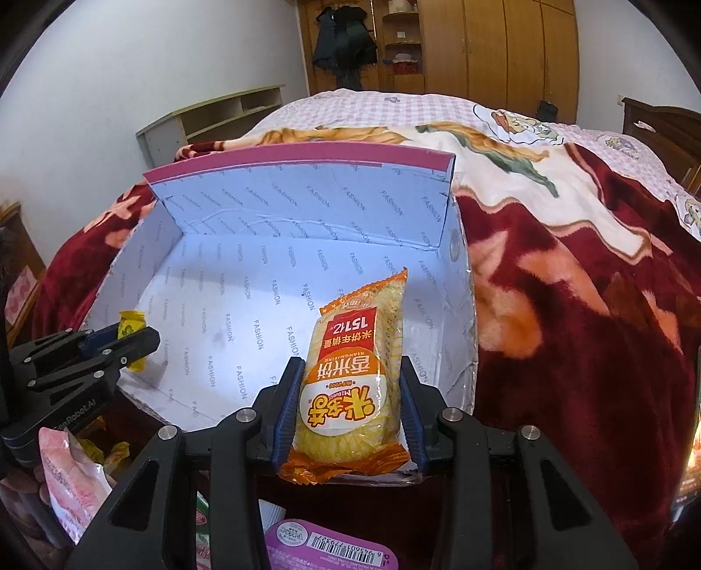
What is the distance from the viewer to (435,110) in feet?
2.071

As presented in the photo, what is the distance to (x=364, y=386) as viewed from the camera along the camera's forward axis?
0.093 m

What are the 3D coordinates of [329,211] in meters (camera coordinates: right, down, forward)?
(-0.017, -0.063, 0.200)

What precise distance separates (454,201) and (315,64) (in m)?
3.496

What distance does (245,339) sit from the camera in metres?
0.177

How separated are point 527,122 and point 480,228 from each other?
0.734 metres

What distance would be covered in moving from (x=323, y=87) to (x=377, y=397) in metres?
3.647

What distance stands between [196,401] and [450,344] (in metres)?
0.163

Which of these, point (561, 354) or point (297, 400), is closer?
point (297, 400)

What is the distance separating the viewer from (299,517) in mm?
96

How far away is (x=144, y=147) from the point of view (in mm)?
1048

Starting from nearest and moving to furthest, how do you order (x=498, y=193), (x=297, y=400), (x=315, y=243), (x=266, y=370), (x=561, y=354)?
(x=297, y=400) → (x=561, y=354) → (x=266, y=370) → (x=315, y=243) → (x=498, y=193)

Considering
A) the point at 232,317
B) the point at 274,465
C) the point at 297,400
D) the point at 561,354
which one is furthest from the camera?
the point at 232,317

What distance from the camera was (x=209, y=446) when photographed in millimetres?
64

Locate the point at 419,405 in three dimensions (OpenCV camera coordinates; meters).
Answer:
(0.023, 0.037, 0.082)

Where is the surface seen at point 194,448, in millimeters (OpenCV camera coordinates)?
(-47, 46, 61)

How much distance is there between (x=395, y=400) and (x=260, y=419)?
0.163 ft

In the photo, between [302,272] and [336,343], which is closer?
[336,343]

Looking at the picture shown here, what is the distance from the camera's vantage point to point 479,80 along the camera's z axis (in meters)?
1.712

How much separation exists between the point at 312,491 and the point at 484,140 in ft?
2.128

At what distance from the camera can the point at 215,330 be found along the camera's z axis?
0.605 feet

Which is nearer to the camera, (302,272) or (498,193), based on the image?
(302,272)

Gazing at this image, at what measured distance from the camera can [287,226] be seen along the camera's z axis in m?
0.225
